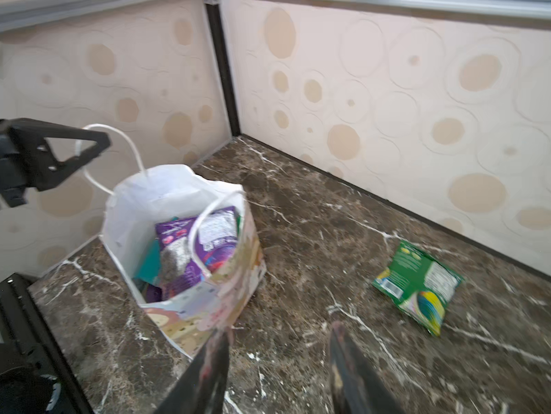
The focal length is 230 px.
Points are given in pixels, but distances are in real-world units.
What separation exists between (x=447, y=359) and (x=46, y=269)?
3.050 ft

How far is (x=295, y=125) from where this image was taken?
0.743 meters

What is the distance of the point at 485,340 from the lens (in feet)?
1.400

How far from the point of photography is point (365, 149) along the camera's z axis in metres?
0.638

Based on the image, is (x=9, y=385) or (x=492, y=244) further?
(x=492, y=244)

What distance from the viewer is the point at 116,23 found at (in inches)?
20.43

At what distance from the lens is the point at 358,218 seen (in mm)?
616

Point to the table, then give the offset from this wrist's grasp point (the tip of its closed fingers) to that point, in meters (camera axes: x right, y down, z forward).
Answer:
(305,222), offset (0.081, -0.011, 0.523)

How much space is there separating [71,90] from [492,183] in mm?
931

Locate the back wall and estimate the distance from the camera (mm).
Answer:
(413,125), 526 mm

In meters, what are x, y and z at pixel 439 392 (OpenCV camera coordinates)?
(0.274, 0.288, 0.384)

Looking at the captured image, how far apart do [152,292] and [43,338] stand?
1.090 feet

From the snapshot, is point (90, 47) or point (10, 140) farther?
point (90, 47)

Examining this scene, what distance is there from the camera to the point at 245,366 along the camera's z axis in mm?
422

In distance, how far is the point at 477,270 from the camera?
20.18 inches

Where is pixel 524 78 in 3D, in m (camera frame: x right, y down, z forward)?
(0.412, -0.199, 0.374)

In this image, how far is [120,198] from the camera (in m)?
0.336

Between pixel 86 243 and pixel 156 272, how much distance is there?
0.470 meters

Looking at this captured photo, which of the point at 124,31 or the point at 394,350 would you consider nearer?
the point at 394,350
